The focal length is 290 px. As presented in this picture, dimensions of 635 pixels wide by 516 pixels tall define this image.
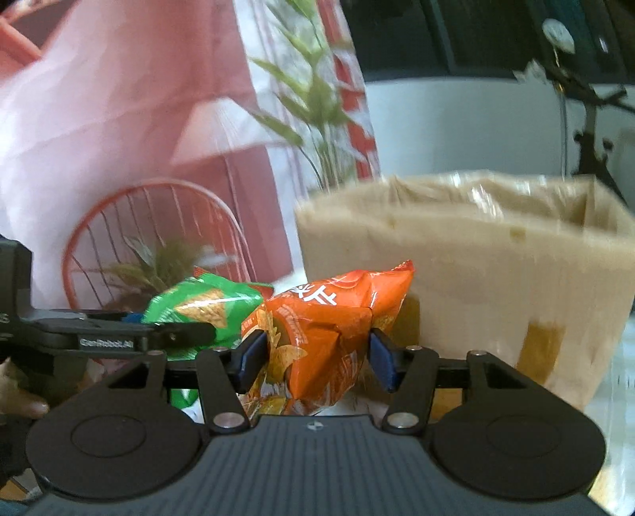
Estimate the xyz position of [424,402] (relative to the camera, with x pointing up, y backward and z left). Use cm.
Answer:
(-3.3, -6.2, -2.7)

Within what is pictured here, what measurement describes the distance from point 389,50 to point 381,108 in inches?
15.93

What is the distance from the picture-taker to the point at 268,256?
69.2cm

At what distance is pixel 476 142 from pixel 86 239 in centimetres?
141.9

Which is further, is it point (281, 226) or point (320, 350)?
point (281, 226)

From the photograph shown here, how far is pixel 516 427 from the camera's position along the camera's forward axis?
4.5 cm

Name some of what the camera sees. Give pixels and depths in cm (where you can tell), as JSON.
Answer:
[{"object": "open cardboard box", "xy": [476, 270], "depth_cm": 16.5}, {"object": "green bag", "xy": [203, 308]}, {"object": "orange chip bag", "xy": [326, 330], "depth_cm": 12.6}, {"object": "red wire chair", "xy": [159, 238]}]

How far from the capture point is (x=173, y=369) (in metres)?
0.081

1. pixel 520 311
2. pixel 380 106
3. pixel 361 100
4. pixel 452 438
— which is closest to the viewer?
pixel 452 438

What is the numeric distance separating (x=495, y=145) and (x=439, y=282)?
1.312 metres

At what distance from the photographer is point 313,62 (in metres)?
0.663

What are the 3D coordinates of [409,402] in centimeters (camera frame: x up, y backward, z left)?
(-3.3, -6.3, -2.3)

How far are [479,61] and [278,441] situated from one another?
1.702 metres

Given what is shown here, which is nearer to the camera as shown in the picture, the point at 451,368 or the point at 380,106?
the point at 451,368

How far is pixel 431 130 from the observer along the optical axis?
108.9cm

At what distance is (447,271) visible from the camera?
0.181m

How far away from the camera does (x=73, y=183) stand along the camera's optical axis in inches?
15.29

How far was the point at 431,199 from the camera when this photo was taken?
1.188ft
